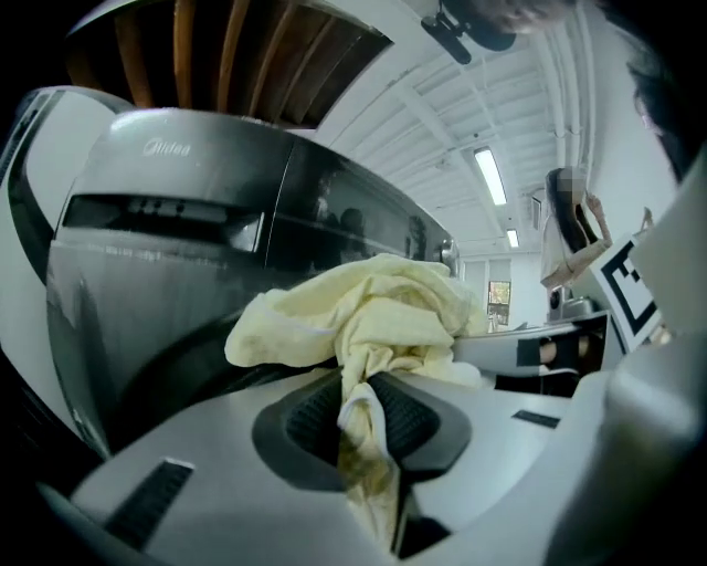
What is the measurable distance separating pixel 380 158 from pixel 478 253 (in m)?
4.60

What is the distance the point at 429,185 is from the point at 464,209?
100.2cm

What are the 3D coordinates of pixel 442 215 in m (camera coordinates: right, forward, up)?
(1.836, 3.132, 1.483)

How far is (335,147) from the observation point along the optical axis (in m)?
1.63

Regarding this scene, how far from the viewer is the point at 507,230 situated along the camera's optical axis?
2.85 metres

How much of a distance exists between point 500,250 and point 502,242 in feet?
2.12

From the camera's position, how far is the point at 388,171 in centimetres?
222.8

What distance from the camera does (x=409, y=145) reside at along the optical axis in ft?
5.44

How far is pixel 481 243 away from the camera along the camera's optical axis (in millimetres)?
3858

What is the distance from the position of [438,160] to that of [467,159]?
0.45 m

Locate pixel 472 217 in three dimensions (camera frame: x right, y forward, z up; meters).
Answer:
(2.411, 2.891, 1.406)

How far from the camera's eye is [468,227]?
3325 millimetres

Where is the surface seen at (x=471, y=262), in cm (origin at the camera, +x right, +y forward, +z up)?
(395.4, 500.8, 77.9)

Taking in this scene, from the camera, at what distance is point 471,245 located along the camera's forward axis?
421.5 centimetres

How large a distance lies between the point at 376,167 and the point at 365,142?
0.50 meters

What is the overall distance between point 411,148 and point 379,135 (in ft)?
1.45

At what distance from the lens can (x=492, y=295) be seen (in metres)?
4.45

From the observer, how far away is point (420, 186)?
2417 mm
